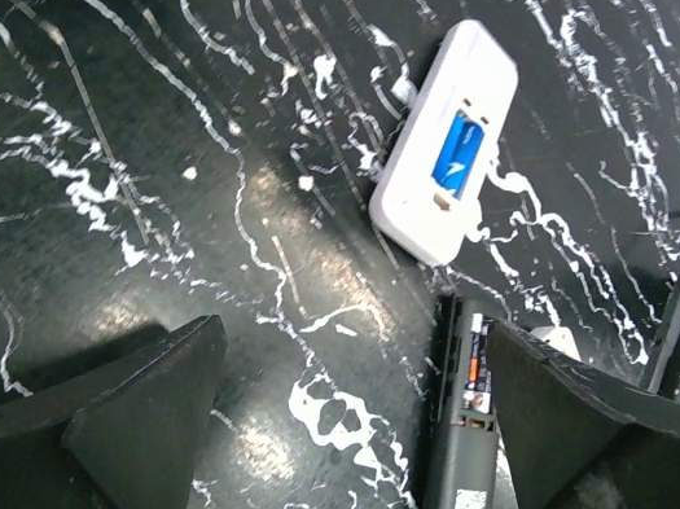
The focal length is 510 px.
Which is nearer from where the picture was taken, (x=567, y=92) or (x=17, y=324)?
(x=17, y=324)

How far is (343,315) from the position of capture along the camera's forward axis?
216mm

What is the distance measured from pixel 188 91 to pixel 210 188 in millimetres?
38

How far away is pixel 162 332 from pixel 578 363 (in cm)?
13.2

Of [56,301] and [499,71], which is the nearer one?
[56,301]

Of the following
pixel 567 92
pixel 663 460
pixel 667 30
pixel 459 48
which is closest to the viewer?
pixel 663 460

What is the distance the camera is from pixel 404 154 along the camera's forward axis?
227 millimetres

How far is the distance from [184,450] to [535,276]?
0.760ft

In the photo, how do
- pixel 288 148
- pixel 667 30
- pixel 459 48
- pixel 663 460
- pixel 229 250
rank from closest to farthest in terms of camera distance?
pixel 663 460 < pixel 229 250 < pixel 288 148 < pixel 459 48 < pixel 667 30

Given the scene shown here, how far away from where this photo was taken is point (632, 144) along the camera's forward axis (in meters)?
0.377

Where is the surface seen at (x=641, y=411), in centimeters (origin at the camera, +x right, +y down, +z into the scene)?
(4.9, 2.5, 7.9)

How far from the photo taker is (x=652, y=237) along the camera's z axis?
0.374 metres

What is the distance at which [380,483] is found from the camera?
0.699ft

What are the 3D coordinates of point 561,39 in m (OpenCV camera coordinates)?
(0.152, -0.147, 0.342)

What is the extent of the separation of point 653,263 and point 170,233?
1.155 feet

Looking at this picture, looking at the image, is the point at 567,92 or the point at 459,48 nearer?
the point at 459,48

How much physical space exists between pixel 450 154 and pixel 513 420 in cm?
14.8

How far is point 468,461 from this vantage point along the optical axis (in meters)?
0.223

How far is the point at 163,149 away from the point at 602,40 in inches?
13.58

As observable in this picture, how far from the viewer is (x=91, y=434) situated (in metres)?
0.077

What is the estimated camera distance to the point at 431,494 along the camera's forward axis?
0.716 feet

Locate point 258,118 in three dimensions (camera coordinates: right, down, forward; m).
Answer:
(-0.033, -0.055, 0.207)

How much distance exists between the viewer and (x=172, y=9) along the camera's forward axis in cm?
19.4
